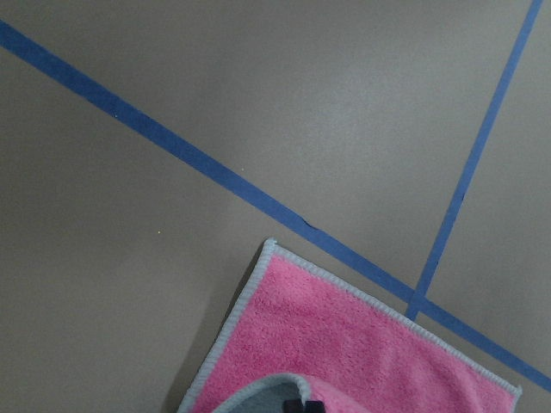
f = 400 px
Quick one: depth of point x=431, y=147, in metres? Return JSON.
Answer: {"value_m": 0.281}
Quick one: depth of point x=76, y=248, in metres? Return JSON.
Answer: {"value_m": 0.194}
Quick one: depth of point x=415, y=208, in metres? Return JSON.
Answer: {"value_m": 0.274}
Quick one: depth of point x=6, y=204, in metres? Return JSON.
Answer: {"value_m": 0.183}
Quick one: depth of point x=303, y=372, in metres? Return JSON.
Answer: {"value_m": 0.237}
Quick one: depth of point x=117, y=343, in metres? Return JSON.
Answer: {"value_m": 0.201}
